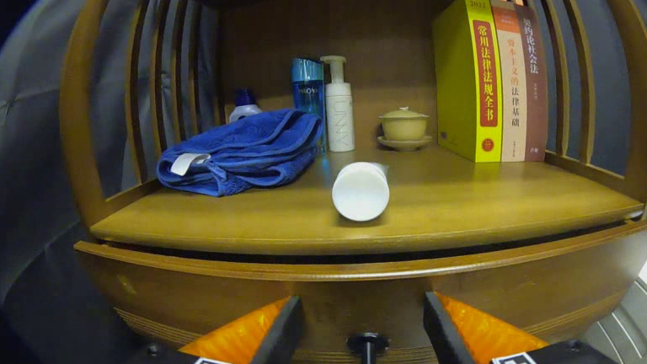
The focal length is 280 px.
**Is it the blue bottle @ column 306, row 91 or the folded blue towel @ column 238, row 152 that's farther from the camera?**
The blue bottle is the farther one.

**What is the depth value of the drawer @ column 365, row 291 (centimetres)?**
Somewhere near 13.4 centimetres.

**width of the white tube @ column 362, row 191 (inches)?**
I'd say 1.5 inches.

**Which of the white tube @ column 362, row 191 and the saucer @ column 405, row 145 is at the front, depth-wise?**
The white tube is nearer the lens.

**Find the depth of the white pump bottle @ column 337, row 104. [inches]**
Roughly 17.5 inches.

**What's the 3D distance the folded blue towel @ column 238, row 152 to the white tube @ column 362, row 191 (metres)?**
I'd say 0.161 metres.

